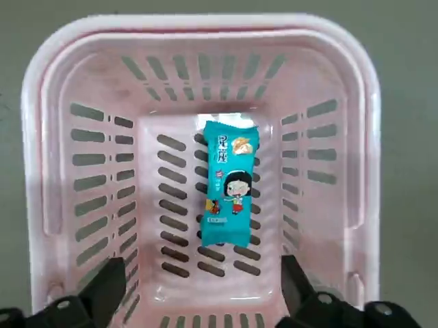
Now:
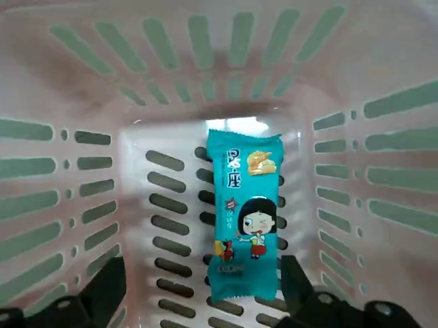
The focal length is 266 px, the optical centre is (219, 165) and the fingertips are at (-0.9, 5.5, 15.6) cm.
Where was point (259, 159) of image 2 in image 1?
[240, 143]
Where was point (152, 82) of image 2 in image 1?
[170, 86]
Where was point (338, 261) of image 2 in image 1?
[291, 217]
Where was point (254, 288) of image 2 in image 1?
[233, 236]
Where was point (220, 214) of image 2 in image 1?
[211, 180]
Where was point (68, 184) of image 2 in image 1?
[110, 152]
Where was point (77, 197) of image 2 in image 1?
[115, 162]
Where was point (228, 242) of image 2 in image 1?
[216, 201]
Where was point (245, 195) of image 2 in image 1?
[230, 168]
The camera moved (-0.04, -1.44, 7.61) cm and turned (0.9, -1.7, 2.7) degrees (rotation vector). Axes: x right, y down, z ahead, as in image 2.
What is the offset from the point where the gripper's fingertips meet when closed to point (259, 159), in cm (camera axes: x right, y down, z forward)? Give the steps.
In image 1: (240, 143)
Lens distortion: small
Corrected for the turn = (240, 143) rotated by (-0.9, 1.7, -2.7) degrees = (247, 146)
Parallax in y = 146 - 159 = -13 px
Pixels from centre = 146 - 165 = -19 px
Depth = (focal length * move down - pixels from centre * move ahead) / parallax = (266 * (-1.44) - (-19) * 7.61) / (-13) = (-383.04 - (-144.59)) / (-13) = -238.45 / (-13) = 18.3 cm
Right of the camera = (x - centre x) * depth / focal length = (259 - 219) * 18.3 / 266 = 2.8 cm
Down from the camera = (y - centre y) * depth / focal length = (159 - 165) * 18.3 / 266 = -0.4 cm
From the fingertips = (right, down, depth) - fingertips = (2.8, -0.4, 18.3) - (-0.9, 5.5, 15.6) = (3.7, -5.9, 2.7) cm
Is that point where the fingertips would close? no
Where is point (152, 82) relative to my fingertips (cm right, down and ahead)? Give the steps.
In image 1: (170, 86)
Lens distortion: small
Corrected for the turn = (170, 86) rotated by (-0.9, 1.7, -2.7) degrees = (175, 93)
Parallax in x = 175 - 152 = 23 px
Pixels from centre = 175 - 219 = -44 px
Depth = (focal length * move right - pixels from centre * move ahead) / parallax = (266 * (-0.04) - (-44) * 7.61) / 23 = (-10.64 - (-334.84)) / 23 = 324.2 / 23 = 14.1 cm
Right of the camera = (x - centre x) * depth / focal length = (152 - 219) * 14.1 / 266 = -3.6 cm
Down from the camera = (y - centre y) * depth / focal length = (82 - 165) * 14.1 / 266 = -4.4 cm
From the fingertips = (right, down, depth) - fingertips = (-3.6, -4.4, 14.1) - (-0.9, 5.5, 15.6) = (-2.7, -9.9, -1.5) cm
Is that point where the fingertips would close? no
